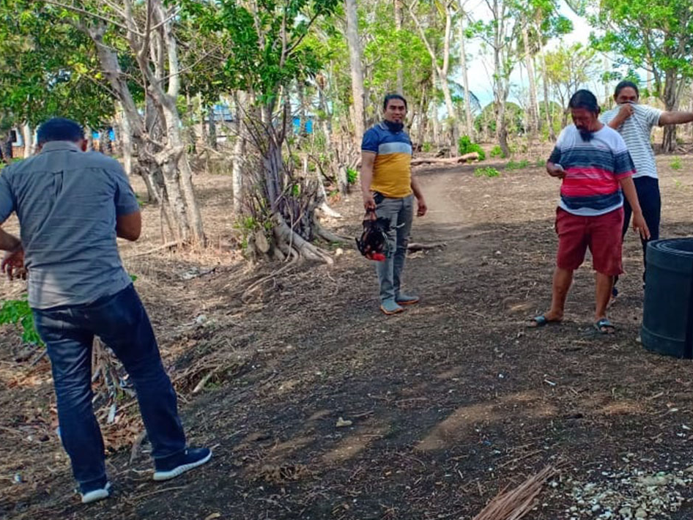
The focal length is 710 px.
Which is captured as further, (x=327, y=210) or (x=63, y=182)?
(x=327, y=210)

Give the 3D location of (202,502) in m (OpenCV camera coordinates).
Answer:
(-0.65, 1.09, 3.24)

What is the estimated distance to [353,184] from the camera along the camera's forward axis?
63.6 ft

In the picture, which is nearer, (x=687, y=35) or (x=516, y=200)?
(x=516, y=200)

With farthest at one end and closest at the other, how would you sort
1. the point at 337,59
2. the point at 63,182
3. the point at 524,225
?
the point at 337,59
the point at 524,225
the point at 63,182

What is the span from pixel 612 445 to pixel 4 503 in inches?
123

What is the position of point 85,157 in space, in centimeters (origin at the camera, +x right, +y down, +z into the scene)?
(-119, -47, 326)

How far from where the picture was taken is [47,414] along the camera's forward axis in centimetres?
553

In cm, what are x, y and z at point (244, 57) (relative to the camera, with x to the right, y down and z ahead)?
(-127, -251, 884)

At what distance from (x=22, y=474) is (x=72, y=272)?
1777mm

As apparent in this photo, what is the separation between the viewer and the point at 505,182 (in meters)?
18.0

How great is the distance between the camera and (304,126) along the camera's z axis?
1224cm

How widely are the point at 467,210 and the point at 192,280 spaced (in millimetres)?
5541

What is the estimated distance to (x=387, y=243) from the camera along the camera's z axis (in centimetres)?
563

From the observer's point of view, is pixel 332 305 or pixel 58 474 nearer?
pixel 58 474

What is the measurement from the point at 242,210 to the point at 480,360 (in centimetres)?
544

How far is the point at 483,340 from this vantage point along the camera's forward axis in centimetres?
499

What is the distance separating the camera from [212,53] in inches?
442

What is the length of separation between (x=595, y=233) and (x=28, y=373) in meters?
4.93

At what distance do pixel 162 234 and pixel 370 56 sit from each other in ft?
68.6

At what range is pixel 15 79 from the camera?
1196 centimetres

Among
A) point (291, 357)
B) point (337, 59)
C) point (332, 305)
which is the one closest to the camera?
point (291, 357)

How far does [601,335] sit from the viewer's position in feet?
15.7
